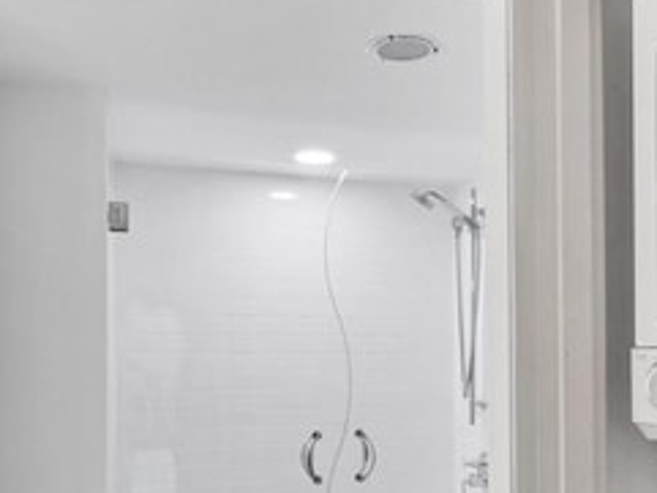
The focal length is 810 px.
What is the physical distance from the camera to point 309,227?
4211 mm

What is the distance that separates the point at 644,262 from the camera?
1.26 metres

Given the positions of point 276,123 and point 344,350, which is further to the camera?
point 344,350

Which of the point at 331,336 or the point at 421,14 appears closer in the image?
the point at 421,14

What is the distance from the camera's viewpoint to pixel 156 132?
11.4ft

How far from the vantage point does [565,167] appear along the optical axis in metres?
1.40

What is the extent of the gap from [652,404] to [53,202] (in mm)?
2166

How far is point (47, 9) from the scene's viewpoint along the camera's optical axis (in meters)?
2.26

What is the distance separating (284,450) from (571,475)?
2843mm

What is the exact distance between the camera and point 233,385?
4.01 m

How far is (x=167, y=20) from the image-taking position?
2312 mm

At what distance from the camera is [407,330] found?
4277mm

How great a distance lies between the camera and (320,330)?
4.15 m

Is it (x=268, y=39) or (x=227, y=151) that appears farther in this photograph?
(x=227, y=151)

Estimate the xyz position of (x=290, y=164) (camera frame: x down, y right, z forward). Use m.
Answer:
(-0.37, -0.17, 3.96)

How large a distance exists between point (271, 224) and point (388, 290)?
2.29 ft

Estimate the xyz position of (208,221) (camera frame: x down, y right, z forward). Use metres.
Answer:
(-0.10, -0.58, 4.09)

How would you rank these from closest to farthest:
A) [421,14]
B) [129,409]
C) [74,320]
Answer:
1. [421,14]
2. [74,320]
3. [129,409]

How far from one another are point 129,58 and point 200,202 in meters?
1.54

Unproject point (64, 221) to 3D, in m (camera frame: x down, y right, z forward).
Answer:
(-0.07, -0.87, 2.80)

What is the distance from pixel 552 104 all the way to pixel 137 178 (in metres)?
2.92

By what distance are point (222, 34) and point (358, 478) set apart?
8.18 ft

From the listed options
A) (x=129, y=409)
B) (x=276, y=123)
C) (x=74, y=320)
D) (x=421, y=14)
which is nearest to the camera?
(x=421, y=14)
